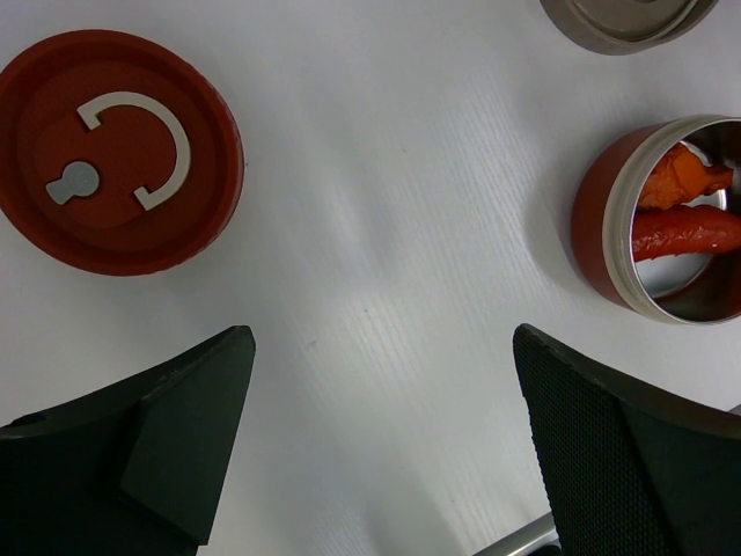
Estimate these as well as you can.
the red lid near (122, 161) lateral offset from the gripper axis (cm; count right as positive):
-12.5
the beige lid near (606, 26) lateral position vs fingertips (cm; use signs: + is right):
12.6
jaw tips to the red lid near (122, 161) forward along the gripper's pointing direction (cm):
10.0
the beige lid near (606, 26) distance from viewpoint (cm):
25.1
